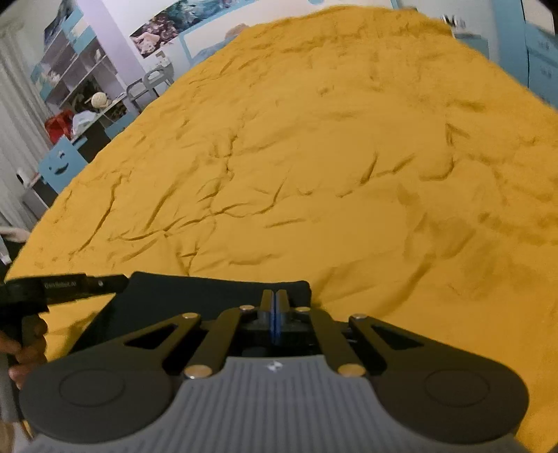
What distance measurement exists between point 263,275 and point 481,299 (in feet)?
0.575

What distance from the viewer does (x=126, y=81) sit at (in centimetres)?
150.8

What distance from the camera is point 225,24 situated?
1336 millimetres

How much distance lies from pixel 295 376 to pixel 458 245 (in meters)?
0.177

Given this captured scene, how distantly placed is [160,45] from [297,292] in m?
2.220

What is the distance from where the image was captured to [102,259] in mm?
354

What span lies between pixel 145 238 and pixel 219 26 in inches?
70.43

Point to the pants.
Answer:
(195, 296)

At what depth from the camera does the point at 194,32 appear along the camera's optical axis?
4.610 ft

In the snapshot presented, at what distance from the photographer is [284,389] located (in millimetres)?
51

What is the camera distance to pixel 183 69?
1.660 m

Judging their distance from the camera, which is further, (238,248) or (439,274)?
(238,248)

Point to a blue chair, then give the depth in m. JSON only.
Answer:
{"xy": [59, 167], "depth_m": 1.351}

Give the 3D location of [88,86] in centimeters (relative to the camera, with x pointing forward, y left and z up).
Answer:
(171.6, 185.3, 144.6)

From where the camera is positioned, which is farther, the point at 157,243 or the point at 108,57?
the point at 108,57

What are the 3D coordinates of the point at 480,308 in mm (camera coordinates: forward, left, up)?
(132, -137, -50)

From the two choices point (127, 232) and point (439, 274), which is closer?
point (439, 274)

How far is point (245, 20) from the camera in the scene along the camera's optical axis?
1.299 metres

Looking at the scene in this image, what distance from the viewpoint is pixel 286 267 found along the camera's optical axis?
0.710 feet
